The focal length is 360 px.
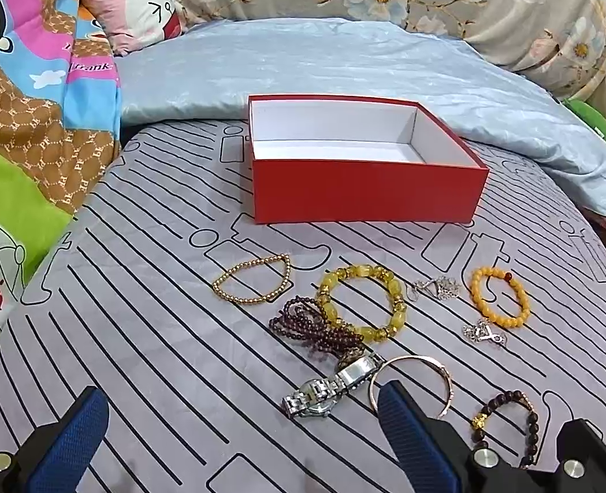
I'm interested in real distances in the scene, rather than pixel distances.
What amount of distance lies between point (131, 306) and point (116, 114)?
1.194 ft

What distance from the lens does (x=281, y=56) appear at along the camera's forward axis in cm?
70.0

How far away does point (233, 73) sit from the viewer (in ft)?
1.911

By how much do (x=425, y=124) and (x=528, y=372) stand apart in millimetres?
327

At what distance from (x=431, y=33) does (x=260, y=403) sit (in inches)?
53.54

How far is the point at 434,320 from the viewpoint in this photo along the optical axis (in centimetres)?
26.0

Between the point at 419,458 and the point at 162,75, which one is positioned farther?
the point at 162,75

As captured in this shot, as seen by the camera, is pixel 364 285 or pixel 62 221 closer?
pixel 364 285

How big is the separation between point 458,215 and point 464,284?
0.280 ft

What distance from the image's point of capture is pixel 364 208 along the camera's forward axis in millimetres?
326

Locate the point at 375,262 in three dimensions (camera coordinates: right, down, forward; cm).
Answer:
(6.2, 1.2, 29.9)

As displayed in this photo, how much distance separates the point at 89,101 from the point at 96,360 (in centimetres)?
43.9

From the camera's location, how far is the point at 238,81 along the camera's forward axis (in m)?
0.544

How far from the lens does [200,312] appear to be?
9.71 inches

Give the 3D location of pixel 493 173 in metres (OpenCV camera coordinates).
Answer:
(0.275, -0.108, 0.452)

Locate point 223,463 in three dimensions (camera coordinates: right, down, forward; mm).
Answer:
(-41, 122, 170)

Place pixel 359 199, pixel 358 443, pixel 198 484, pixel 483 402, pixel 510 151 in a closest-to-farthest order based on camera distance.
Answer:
pixel 198 484 → pixel 358 443 → pixel 483 402 → pixel 359 199 → pixel 510 151

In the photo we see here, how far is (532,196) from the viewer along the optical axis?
0.418 metres

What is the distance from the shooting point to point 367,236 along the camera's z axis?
0.322m

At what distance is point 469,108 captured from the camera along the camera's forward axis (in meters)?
0.564

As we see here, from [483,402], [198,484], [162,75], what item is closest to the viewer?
[198,484]

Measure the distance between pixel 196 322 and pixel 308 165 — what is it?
15.3 cm

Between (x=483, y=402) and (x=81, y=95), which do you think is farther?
(x=81, y=95)
